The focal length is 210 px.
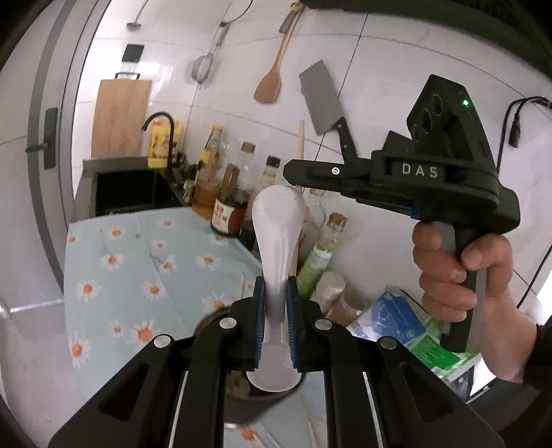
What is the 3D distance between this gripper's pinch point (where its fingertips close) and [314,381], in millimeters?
284

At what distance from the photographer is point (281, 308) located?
11.6 cm

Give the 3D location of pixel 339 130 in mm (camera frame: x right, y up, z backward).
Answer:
(126, 200, -382)

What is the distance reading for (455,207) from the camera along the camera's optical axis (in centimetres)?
10.2

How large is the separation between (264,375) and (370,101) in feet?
1.507

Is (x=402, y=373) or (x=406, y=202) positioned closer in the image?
(x=402, y=373)

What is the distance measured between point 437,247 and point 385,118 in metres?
0.319

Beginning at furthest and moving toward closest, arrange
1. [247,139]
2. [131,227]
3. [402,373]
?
[247,139]
[131,227]
[402,373]

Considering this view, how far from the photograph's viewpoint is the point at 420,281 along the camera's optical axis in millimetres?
142

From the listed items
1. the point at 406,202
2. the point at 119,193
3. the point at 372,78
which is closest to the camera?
the point at 406,202

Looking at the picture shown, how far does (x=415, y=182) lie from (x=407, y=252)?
311 mm

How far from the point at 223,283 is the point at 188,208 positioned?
0.331 meters

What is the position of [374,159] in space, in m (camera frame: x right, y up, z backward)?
(0.053, 0.039, -0.103)

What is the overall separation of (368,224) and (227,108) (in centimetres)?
62.0

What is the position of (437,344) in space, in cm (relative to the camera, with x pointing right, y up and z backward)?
(29.3, -20.8, -26.3)

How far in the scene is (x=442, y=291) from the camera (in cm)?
11.7

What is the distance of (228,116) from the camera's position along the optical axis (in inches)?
26.03

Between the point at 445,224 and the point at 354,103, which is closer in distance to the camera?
the point at 445,224

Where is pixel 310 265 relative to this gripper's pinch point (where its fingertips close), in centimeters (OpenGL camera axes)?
(6.9, -3.8, -30.5)

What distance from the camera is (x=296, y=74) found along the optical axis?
442 millimetres

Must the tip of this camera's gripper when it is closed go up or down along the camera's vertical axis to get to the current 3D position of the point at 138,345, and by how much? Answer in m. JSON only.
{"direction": "down", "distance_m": 0.147}

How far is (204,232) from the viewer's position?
0.573 metres

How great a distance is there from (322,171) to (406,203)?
0.233 ft

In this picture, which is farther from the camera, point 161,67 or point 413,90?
point 161,67

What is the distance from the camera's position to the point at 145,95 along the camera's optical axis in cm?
66.9

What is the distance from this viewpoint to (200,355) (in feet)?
0.199

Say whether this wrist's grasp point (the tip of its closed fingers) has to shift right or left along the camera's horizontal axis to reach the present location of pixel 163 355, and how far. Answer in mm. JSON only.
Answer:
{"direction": "left", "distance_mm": 40}
